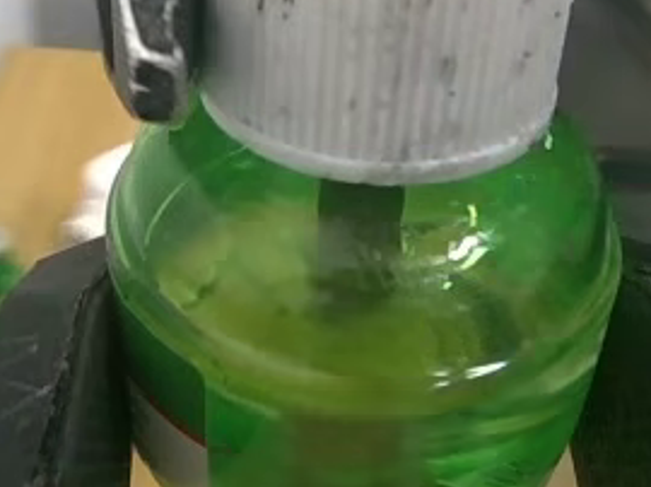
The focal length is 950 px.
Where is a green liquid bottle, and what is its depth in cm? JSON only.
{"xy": [365, 362], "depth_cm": 6.6}
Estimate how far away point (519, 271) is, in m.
0.07
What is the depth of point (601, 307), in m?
0.07
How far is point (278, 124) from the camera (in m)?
0.06
